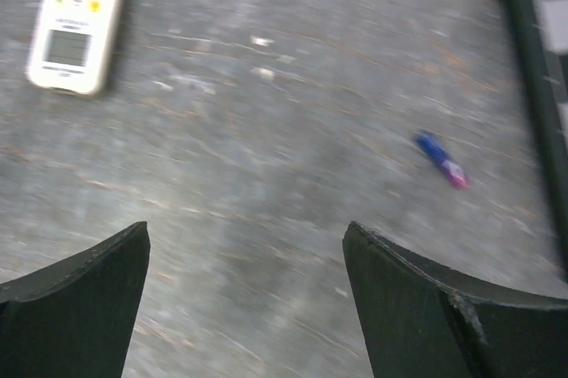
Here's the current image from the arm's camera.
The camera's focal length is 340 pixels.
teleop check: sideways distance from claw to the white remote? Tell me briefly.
Close to 115 millimetres to the left.
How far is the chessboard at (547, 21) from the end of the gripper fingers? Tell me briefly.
The fingertips are 241 millimetres from the chessboard.
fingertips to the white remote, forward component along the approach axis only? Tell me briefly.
Approximately 149 millimetres.
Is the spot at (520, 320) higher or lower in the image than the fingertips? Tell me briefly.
In the image, the spot at (520, 320) appears lower than the fingertips.
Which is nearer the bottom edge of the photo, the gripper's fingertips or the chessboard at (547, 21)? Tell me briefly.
The gripper's fingertips are closer to the bottom edge than the chessboard at (547, 21).
